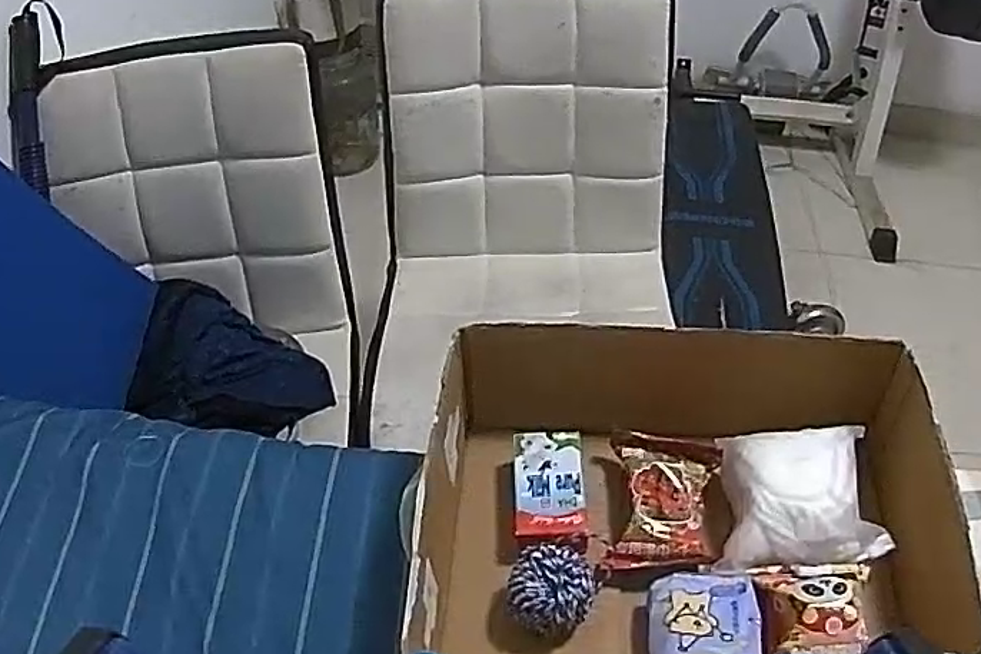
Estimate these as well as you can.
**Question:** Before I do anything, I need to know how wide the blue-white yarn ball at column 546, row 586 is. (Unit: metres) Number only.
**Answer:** 0.055

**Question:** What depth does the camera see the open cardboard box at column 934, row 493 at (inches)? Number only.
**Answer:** 19.8

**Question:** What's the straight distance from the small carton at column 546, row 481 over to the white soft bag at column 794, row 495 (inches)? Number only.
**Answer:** 6.6

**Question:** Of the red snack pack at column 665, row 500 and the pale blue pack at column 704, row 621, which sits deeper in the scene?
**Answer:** red snack pack

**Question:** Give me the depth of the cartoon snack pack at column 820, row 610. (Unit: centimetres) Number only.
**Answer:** 50.9

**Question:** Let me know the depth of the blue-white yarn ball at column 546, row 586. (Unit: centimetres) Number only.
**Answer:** 53.6

